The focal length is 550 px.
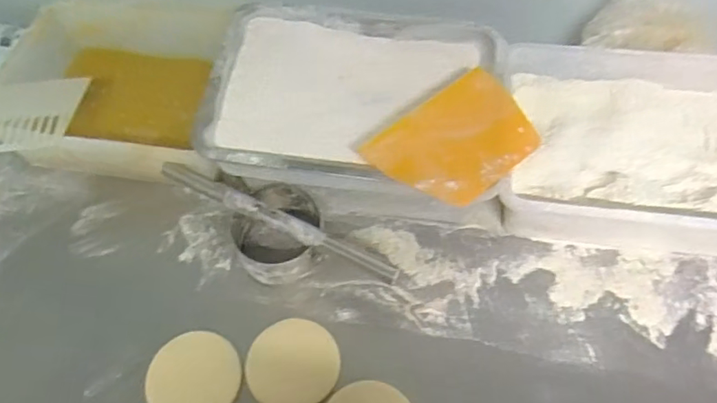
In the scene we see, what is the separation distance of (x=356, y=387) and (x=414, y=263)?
17.4 centimetres

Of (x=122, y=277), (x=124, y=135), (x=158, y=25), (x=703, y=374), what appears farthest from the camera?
(x=158, y=25)

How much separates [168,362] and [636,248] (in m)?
0.577

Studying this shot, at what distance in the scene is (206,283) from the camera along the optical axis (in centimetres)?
67.9

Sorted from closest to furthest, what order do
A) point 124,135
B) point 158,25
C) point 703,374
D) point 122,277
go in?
1. point 703,374
2. point 122,277
3. point 124,135
4. point 158,25

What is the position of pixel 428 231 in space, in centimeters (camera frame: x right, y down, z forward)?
(8.9, 3.8, 70.7)

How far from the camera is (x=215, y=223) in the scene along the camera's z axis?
0.728 metres

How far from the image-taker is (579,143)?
2.336ft

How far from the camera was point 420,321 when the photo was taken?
2.101 feet

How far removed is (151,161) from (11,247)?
230 millimetres

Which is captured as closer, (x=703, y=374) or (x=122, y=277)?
(x=703, y=374)

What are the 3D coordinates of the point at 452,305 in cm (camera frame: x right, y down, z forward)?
(11.1, 12.3, 65.3)

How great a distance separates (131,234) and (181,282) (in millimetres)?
102

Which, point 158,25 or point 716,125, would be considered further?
point 158,25

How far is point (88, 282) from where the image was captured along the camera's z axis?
677 mm

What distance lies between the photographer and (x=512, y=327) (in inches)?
25.07

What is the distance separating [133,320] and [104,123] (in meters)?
0.329

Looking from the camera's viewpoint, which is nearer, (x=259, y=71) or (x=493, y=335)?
(x=493, y=335)

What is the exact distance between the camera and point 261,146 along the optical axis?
0.673m

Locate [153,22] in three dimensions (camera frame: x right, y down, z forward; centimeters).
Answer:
(-34.0, -29.7, 91.7)

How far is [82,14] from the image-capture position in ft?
2.831

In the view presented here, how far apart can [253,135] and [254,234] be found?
12.7 cm

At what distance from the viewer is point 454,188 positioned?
588 millimetres
